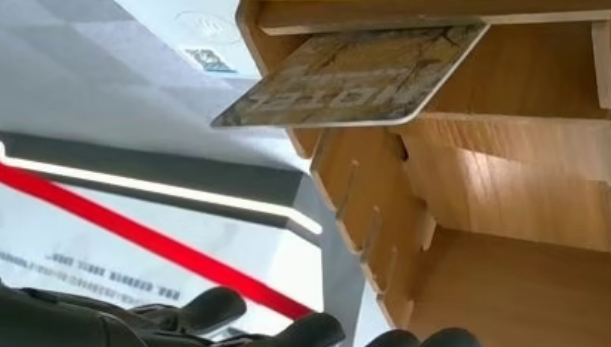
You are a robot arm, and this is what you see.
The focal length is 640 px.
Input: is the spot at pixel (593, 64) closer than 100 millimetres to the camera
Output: no
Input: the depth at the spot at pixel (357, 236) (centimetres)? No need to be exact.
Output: 26 centimetres
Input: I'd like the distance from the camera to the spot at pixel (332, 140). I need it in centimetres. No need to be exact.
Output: 24 centimetres
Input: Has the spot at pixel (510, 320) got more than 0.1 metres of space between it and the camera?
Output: yes
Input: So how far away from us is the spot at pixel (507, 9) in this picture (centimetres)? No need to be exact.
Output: 15 centimetres
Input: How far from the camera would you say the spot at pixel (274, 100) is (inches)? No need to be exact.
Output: 6 inches
